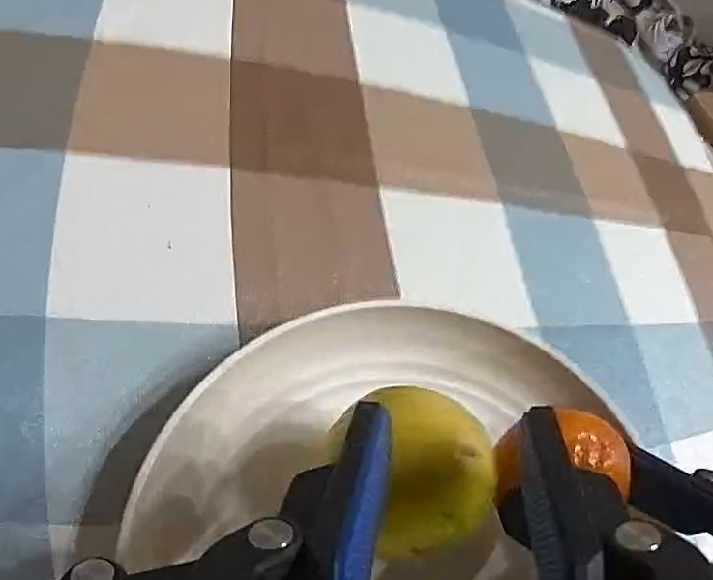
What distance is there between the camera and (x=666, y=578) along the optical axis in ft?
0.189

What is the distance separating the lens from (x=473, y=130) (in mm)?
341

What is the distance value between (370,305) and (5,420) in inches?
5.45

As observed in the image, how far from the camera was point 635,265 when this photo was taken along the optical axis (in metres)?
0.348

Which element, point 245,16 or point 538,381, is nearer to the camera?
point 538,381

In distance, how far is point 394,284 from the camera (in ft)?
0.878

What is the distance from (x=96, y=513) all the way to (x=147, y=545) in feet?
0.105

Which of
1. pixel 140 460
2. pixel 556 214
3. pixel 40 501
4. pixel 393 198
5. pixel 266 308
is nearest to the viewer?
pixel 40 501

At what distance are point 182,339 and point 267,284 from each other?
0.044 meters

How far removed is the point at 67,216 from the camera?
0.217 metres

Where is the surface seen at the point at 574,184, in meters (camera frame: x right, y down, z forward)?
(0.139, -0.068, 0.361)

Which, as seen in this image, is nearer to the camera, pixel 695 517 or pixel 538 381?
pixel 695 517

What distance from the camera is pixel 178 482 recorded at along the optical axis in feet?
0.560

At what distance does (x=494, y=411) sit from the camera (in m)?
0.238

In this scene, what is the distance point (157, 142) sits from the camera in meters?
0.249

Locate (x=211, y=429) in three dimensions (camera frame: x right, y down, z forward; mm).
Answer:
(-47, 44, 184)

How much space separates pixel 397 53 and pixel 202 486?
0.277 meters
